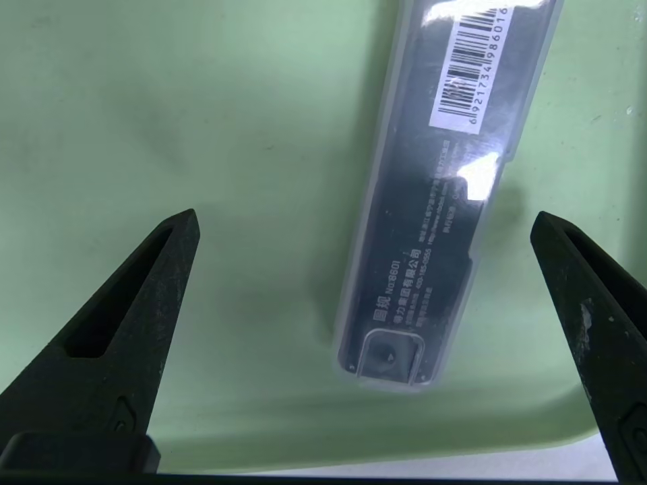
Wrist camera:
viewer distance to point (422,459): 15.6 centimetres.
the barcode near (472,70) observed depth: 10.5 centimetres.
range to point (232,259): 14.2 centimetres.
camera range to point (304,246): 13.9 centimetres.
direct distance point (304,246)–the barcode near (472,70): 6.9 centimetres.
